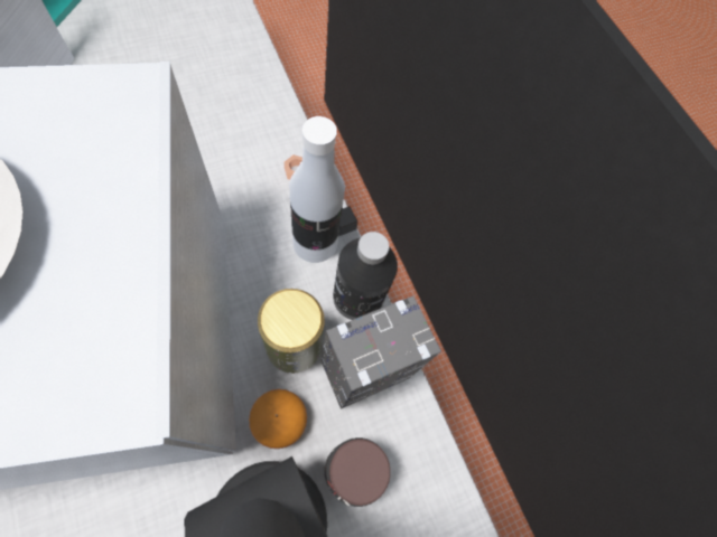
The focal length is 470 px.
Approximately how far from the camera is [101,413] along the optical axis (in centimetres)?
27.1

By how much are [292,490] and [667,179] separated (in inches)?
21.51

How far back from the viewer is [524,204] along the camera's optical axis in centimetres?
84.4

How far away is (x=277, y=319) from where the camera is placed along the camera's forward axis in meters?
0.462

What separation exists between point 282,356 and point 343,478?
12.9 centimetres

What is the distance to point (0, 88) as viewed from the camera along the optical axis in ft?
1.144

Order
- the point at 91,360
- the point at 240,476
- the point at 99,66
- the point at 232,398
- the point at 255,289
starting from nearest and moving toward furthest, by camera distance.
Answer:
the point at 91,360
the point at 99,66
the point at 240,476
the point at 232,398
the point at 255,289

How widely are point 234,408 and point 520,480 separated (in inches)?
39.30

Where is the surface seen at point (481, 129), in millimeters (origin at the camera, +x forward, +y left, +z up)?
(894, -233, 265)

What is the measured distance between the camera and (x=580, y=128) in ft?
2.185

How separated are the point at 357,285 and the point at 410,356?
0.330 feet

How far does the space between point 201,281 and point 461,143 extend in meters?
0.718

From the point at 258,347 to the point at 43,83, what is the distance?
34.0 centimetres

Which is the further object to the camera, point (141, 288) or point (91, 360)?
point (141, 288)

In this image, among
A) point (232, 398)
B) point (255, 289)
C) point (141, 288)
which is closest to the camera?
point (141, 288)

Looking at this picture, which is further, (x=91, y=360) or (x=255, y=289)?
(x=255, y=289)

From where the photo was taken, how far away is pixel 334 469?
440 millimetres

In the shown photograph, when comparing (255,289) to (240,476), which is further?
(255,289)

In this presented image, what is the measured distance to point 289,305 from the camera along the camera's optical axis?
469 millimetres

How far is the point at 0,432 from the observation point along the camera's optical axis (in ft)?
0.858

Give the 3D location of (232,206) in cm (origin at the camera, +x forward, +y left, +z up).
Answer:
(64.2, 17.2, 8.5)

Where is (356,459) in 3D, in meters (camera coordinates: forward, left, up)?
(0.445, 0.002, -0.181)

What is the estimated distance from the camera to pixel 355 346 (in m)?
0.431
